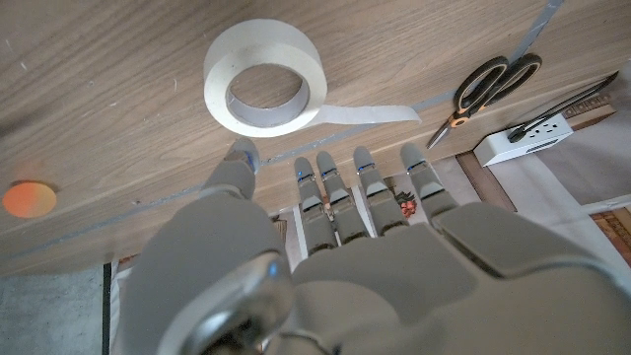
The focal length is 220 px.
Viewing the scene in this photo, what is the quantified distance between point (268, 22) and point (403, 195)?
0.476 metres

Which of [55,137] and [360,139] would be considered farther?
[360,139]

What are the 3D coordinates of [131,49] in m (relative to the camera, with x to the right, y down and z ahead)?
(-0.138, -0.094, 0.169)

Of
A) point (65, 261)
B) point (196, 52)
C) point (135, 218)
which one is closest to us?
point (196, 52)

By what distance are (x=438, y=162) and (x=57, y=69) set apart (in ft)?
2.099

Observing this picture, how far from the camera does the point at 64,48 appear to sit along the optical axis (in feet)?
0.520

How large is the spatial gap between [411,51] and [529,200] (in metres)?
0.454

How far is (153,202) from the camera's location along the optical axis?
0.415m

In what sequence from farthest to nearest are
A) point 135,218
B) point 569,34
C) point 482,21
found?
1. point 135,218
2. point 569,34
3. point 482,21

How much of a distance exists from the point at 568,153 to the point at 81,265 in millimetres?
1363

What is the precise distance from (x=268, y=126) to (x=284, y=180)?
8.32 inches

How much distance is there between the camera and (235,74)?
18.0 cm

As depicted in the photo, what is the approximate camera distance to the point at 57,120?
21.0 centimetres

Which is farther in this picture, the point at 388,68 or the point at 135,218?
the point at 135,218

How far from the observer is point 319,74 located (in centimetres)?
20.0

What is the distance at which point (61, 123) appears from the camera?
21.5 centimetres

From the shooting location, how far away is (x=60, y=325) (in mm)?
711

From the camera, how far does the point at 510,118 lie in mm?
422

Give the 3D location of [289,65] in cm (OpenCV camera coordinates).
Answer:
(-1.8, -9.1, 18.4)

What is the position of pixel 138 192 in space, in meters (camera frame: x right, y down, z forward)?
(-0.289, 0.015, 0.368)

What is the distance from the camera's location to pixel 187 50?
7.03 inches

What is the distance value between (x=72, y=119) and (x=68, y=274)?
0.882 m
